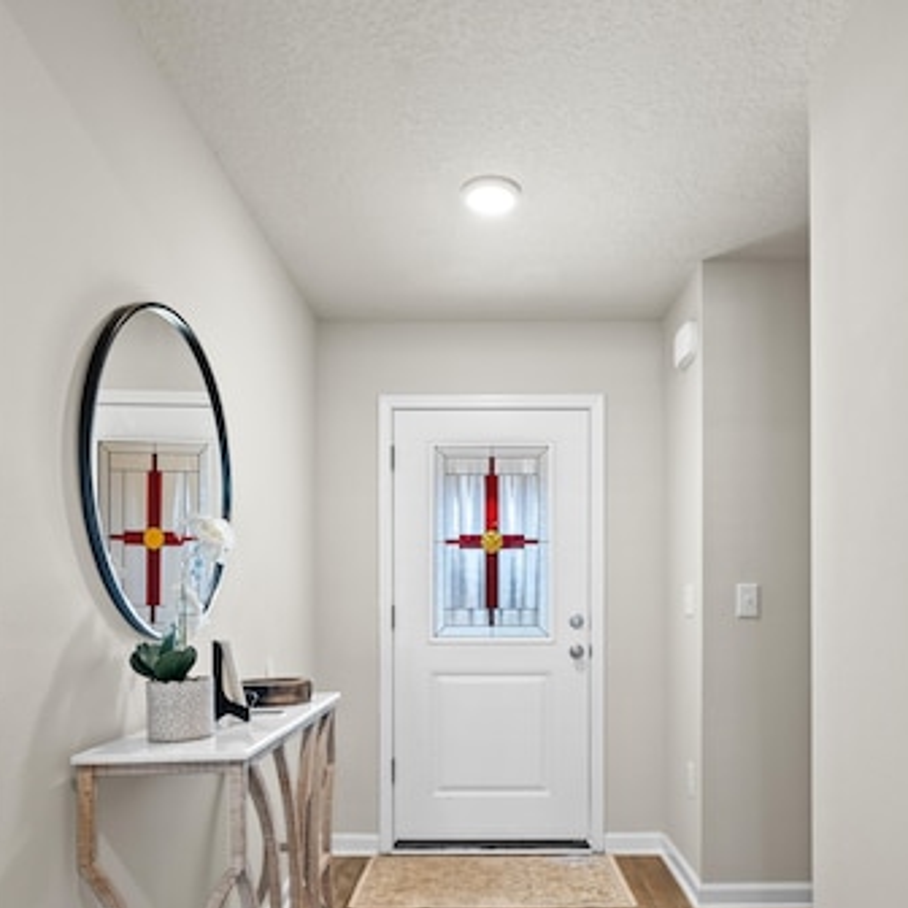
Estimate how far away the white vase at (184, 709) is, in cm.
181.6
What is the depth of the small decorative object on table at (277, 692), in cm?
243.0
